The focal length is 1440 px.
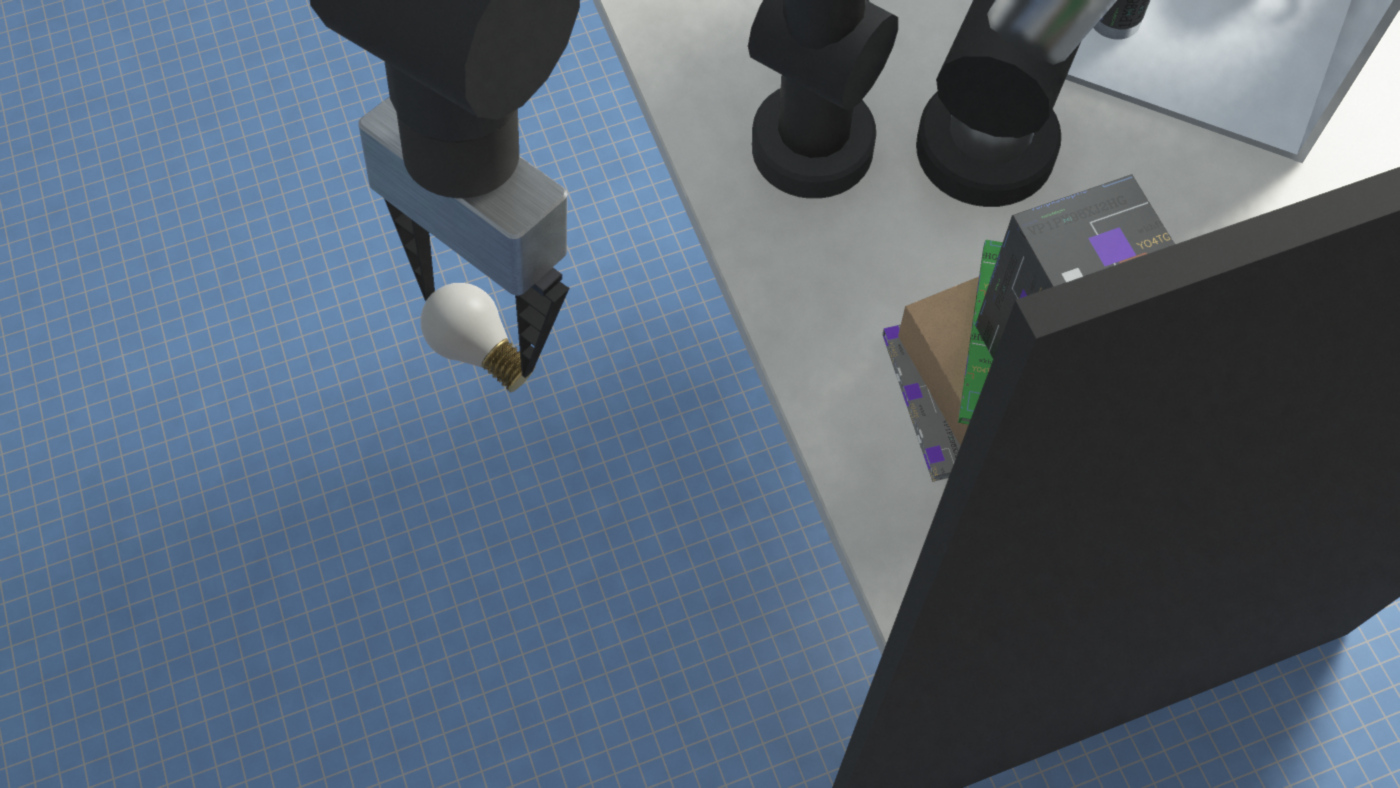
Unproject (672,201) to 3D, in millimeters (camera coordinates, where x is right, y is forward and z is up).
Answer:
(-45, 2340, 313)

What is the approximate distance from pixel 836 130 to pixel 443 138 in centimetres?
62.4

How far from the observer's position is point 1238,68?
1.39 meters

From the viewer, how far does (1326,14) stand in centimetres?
141.6

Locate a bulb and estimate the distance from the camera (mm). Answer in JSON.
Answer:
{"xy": [471, 332], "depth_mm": 930}

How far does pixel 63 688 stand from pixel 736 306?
1.26 m

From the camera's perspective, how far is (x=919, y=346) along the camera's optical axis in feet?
4.00

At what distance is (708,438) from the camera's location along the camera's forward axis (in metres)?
2.16

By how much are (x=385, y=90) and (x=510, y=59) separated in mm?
1858

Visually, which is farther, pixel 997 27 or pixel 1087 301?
pixel 997 27

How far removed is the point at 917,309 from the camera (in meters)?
1.21

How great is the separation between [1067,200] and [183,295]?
1.64 metres

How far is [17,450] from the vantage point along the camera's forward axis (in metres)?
2.16

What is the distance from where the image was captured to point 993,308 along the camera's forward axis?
113.7 centimetres

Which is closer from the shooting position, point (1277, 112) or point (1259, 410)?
point (1259, 410)

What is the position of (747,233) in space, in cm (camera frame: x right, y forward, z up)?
(4.4, 132.6, 14.8)

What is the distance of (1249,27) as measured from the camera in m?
1.41
